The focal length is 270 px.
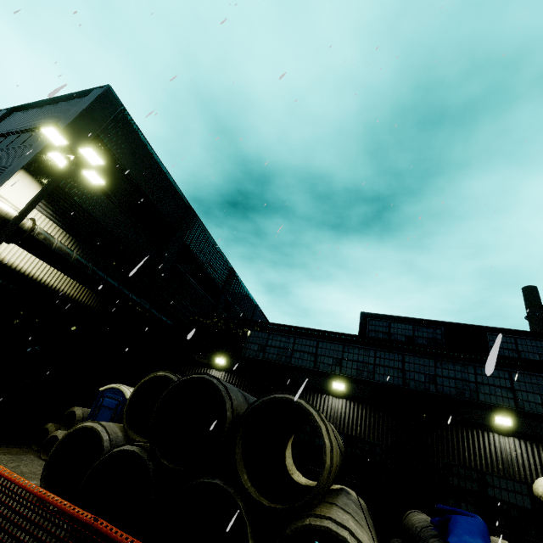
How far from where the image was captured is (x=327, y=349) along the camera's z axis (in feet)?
43.8

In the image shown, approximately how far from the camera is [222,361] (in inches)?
554

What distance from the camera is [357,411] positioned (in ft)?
37.6

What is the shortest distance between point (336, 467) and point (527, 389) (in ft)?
31.9

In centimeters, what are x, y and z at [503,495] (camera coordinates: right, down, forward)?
(785, 757, 919)

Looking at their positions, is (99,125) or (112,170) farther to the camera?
(112,170)

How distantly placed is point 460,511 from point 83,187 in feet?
58.4

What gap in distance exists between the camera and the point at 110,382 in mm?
14477

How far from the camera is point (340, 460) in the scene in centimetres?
694

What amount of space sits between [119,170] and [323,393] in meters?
15.2

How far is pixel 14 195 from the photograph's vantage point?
398 inches

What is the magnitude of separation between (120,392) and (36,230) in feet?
22.2

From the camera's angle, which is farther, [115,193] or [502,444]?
[115,193]

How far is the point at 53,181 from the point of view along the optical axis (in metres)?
9.63

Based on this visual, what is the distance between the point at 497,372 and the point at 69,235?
19213mm

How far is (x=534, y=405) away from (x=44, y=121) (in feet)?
81.4

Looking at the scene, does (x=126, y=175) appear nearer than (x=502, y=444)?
No

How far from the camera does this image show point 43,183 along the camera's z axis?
35.9 ft

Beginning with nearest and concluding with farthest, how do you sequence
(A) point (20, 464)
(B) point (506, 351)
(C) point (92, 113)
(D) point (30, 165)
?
(A) point (20, 464)
(D) point (30, 165)
(C) point (92, 113)
(B) point (506, 351)

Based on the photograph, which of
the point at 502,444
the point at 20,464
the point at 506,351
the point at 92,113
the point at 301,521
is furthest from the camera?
the point at 506,351

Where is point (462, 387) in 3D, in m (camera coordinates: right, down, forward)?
(7.82, 4.74, 11.10)

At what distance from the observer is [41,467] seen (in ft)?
30.2

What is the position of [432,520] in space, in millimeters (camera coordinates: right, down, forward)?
(4263, 6603, 7199)
